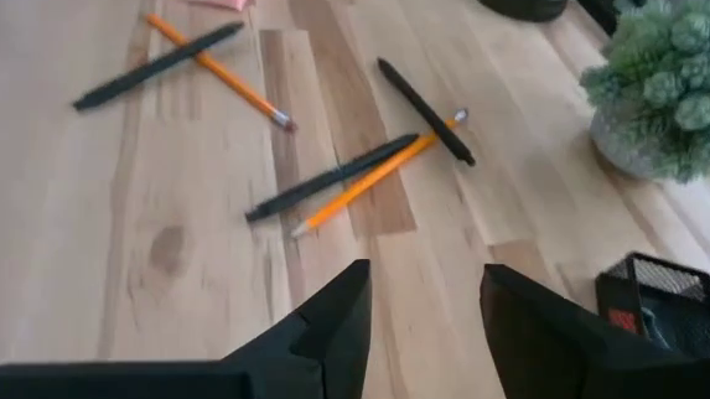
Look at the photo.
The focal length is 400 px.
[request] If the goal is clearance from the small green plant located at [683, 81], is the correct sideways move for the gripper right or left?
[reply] left
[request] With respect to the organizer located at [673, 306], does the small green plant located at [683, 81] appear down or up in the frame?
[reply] up
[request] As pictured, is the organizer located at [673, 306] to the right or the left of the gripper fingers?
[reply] right
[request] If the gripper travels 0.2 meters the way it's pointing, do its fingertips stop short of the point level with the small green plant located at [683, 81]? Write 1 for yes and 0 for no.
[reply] 0
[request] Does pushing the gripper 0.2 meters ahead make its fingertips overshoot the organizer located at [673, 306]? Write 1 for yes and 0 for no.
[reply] 1
